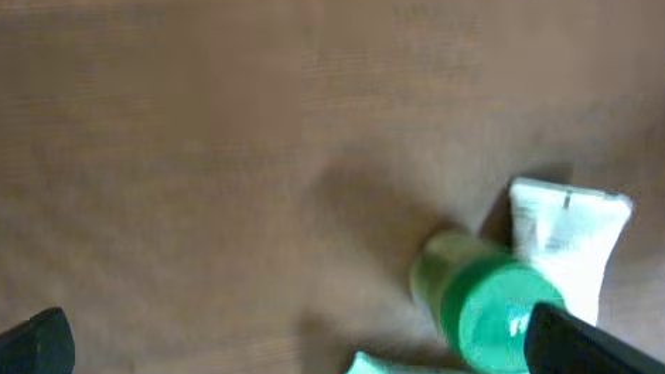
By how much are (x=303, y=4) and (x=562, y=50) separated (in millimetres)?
189

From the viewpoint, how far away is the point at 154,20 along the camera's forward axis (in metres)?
0.292

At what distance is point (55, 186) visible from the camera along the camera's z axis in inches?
11.64

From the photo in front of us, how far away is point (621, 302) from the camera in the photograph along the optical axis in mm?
369

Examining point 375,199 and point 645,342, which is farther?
point 645,342

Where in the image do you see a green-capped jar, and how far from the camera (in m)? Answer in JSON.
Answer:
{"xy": [493, 309], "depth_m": 0.261}

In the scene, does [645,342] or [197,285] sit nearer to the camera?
[197,285]

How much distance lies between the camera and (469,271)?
27.5cm

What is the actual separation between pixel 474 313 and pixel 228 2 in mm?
245

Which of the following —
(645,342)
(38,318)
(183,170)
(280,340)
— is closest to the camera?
(38,318)

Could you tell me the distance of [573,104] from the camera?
34.2 cm

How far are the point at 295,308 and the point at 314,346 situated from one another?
3.3cm

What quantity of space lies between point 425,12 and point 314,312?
0.739 feet

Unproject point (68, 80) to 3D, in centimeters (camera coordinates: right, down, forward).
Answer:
(-17.4, -7.0, 28.9)

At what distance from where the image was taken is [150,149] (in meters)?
0.302

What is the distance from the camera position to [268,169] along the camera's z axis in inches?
12.43

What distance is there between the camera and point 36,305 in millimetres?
303

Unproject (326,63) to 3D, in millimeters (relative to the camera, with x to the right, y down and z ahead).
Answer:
(-5, -85, 312)
